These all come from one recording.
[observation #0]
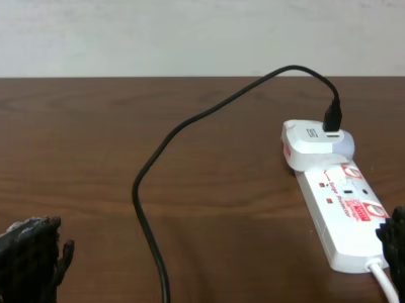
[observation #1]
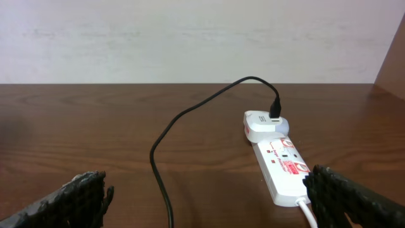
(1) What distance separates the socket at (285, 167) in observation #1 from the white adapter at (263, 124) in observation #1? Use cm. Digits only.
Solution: 7.5
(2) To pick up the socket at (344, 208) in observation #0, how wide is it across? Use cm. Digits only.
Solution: 6.5
